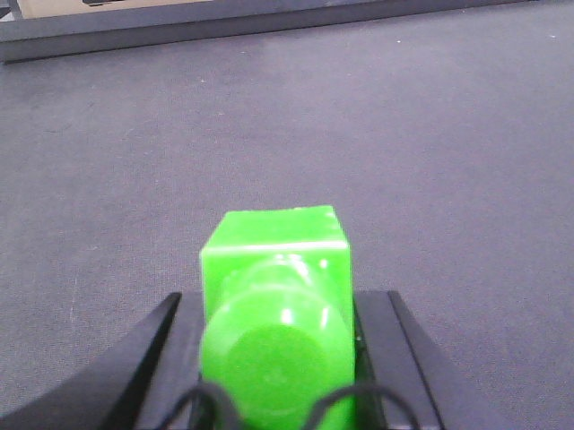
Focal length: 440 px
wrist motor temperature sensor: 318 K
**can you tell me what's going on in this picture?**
a shiny bright green object sits between the dark fingers of a gripper, above a plain dark grey surface.

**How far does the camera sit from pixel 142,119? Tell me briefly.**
Looks like 0.734 metres.

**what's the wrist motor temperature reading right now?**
the wrist motor temperature is reading 318 K.

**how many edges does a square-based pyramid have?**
eight edges

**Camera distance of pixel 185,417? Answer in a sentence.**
It's 0.082 metres away.

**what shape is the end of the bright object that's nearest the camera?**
rounded, like a cylinder or dome

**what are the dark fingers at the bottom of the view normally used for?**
they're used for gripping and holding objects.

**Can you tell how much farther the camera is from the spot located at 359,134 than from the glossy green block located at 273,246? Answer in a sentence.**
Depth difference is 0.580 metres.

